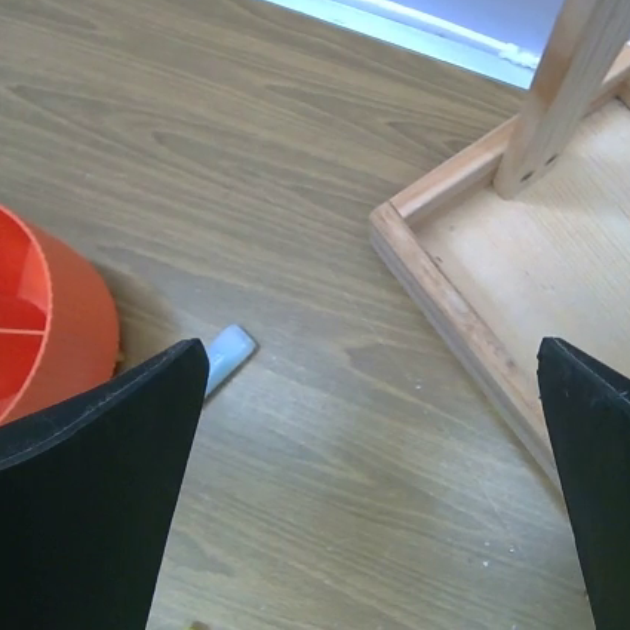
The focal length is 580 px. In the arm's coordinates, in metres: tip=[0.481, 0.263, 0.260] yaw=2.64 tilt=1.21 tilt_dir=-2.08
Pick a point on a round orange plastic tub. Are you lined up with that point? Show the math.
Round orange plastic tub: pixel (14, 312)
Going straight down, the gripper lands at: (379, 431)
Error right in the picture ≈ -0.206 m
Error up in the picture ≈ 0.062 m
Picture right, in the arm's axes = (cos(yaw), sin(yaw)) = (cos(2.64), sin(2.64)) = (-0.877, 0.481)
Picture up, in the arm's axes = (-sin(yaw), cos(yaw)) = (-0.481, -0.877)
Move = error right × picture right + error up × picture up = -0.206 × (-0.877, 0.481) + 0.062 × (-0.481, -0.877) = (0.151, -0.153) m
Target = tip + move = (0.481, 0.263) + (0.151, -0.153) = (0.632, 0.110) m
Distance to move = √(0.151² + (-0.153)²) = 0.215 m
Lined up (within 0.02 m)? 0.215 ≥ 0.02, so no
